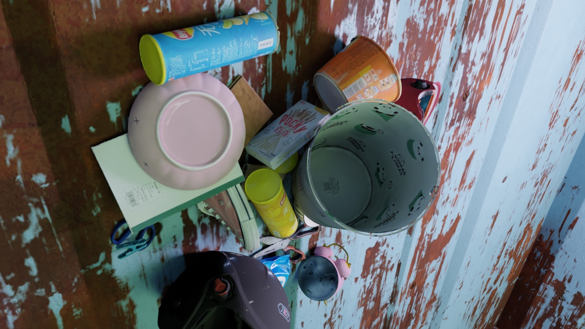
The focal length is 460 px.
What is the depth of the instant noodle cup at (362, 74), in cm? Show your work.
Edge pixels: (313, 79), (400, 80)
Real span ≈ 17.1 cm
Apparent span = sqrt((400 - 313)^2 + (80 - 79)^2) = 87 px
Depth = focal length * real span / apparent span = 460 * 17.1 / 87 = 90.4 cm
